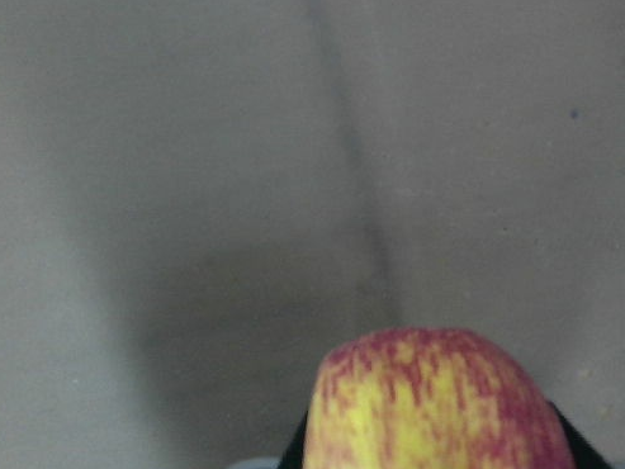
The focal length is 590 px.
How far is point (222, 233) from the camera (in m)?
0.163
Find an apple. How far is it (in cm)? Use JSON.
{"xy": [435, 444], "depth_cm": 11.6}
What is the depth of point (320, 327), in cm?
16.7
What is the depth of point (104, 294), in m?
0.168
